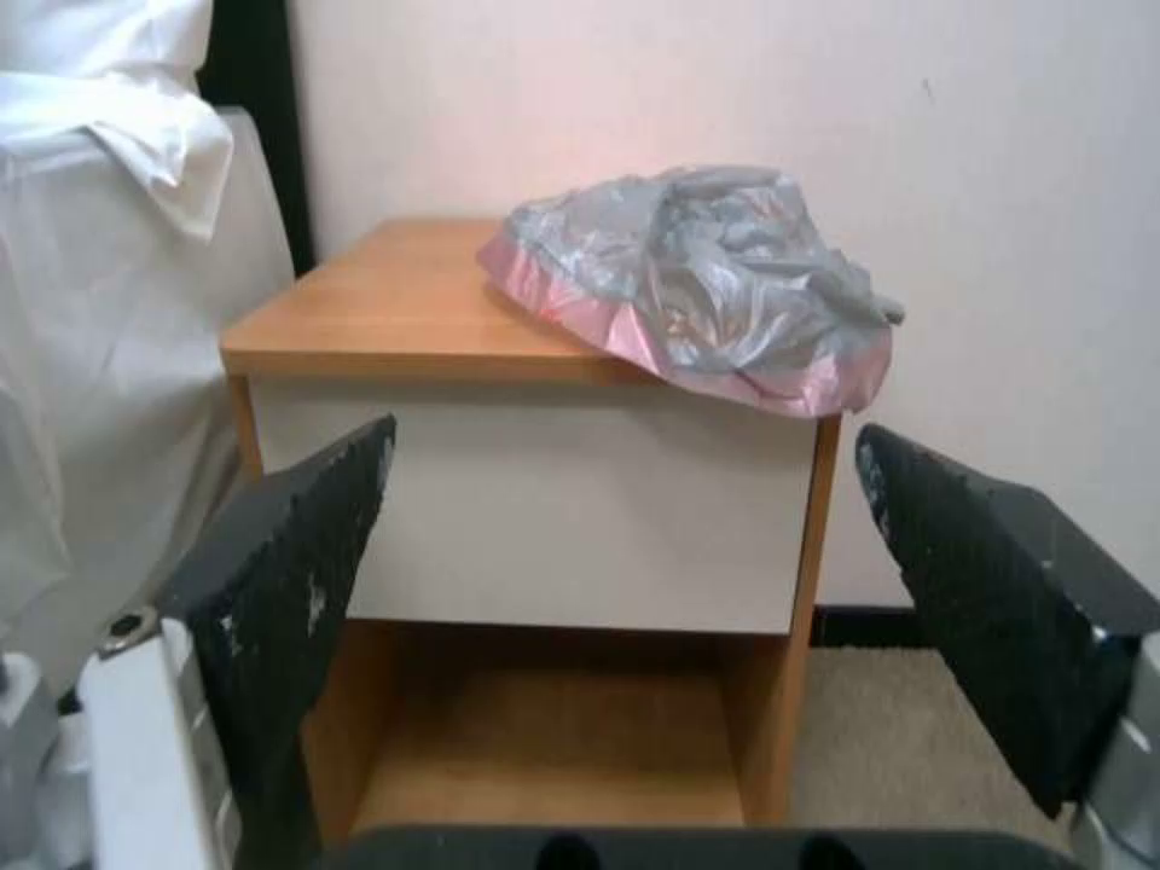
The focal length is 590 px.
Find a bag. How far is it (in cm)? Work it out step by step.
Pixel: (701, 285)
Edges: (555, 197), (890, 356)
Span in the image = √((890 − 555)² + (356 − 197)²) = 371 px
Actual span ≈ 21.8 cm
Depth = focal length × actual span / span in the image = 590 × 21.8 / 371 = 34.7 cm
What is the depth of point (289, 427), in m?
0.382
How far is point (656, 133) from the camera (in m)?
0.615
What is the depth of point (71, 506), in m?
0.325
